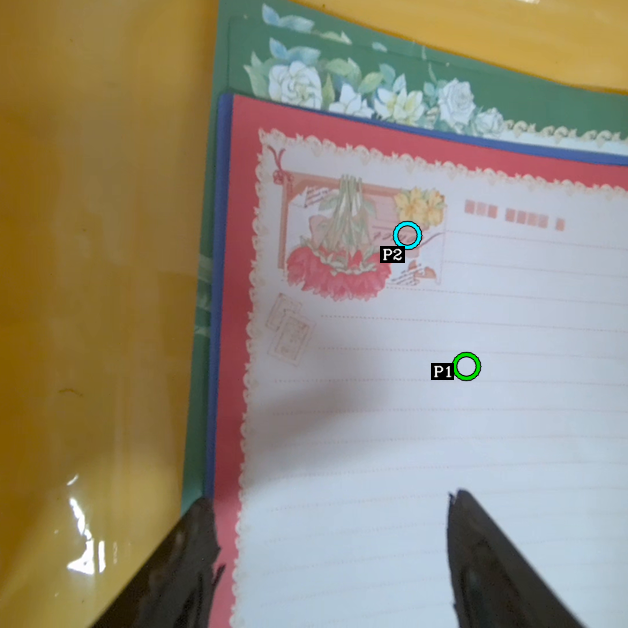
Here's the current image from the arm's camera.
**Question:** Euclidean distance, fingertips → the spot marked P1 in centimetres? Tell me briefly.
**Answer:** I estimate 5.9 cm.

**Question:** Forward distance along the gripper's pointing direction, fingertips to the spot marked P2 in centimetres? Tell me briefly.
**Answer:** Something like 5.0 cm.

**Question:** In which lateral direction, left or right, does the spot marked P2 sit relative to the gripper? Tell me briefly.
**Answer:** It's right for the spot marked P2.

